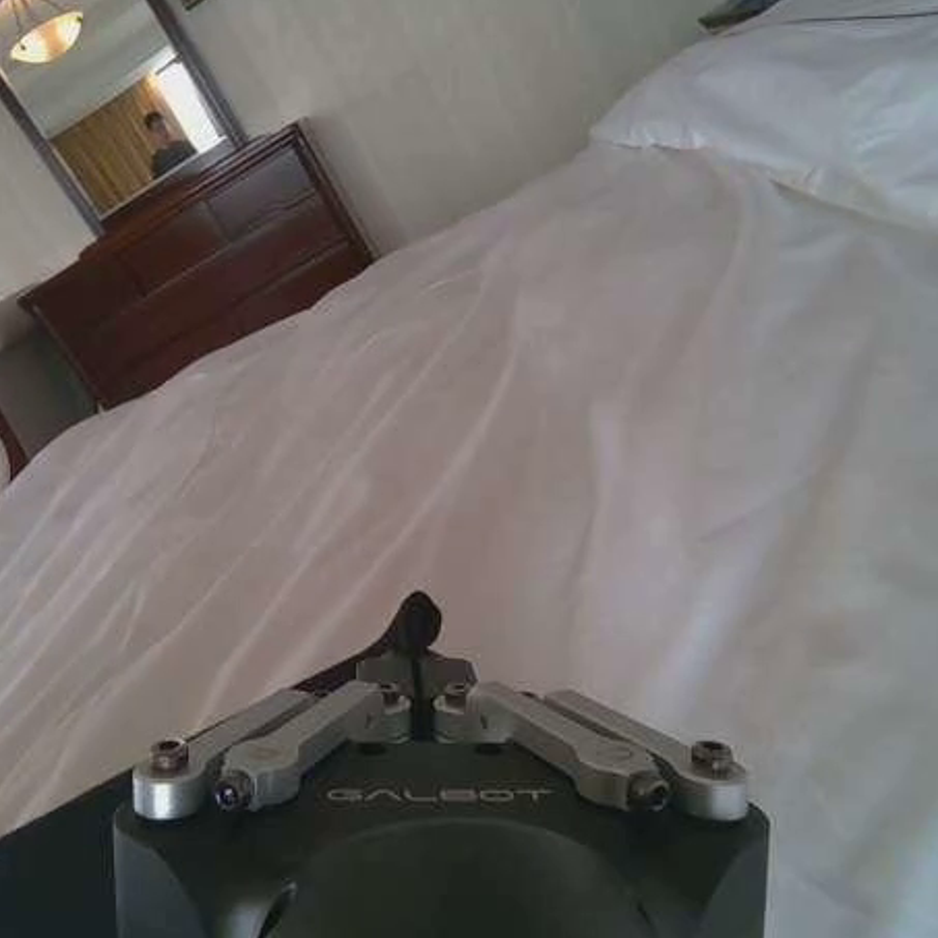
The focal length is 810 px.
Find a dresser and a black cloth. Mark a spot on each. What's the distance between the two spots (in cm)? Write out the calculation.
Dresser: pixel (241, 247), depth ≈ 279.8 cm
Black cloth: pixel (181, 150), depth ≈ 306.9 cm
Offset across the image ≈ 53.0 cm
Depth offset = 306.9 - 279.8 = 27.1 cm
Distance = √(offset across the image² + depth offset²) = √(53.0² + 27.1²) = 59.5 cm
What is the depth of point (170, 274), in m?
2.83
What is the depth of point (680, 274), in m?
0.63
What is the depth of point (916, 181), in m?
0.55
